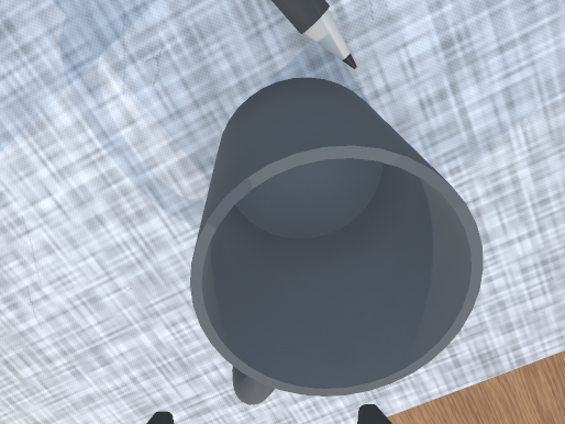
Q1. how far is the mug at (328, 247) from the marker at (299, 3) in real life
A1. Straight line: 4.0 in.

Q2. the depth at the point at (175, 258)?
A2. The camera is 9.2 in from the point at (175, 258).

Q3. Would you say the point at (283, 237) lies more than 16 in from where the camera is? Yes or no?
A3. no

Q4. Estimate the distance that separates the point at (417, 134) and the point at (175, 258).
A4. Estimated: 5.0 in.

